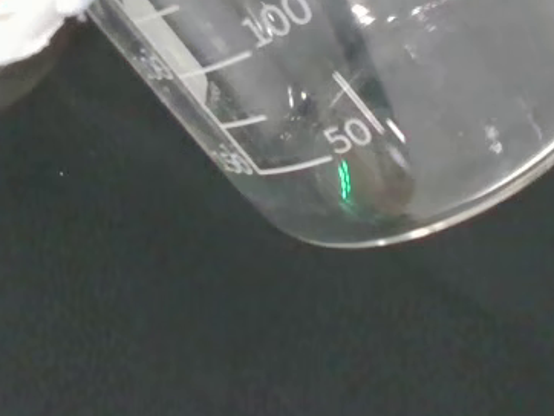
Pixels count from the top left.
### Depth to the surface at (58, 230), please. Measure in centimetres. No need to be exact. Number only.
27

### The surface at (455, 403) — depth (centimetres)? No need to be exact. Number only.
31

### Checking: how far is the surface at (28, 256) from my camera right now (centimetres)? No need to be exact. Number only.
27

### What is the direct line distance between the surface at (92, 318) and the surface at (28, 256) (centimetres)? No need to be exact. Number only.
3

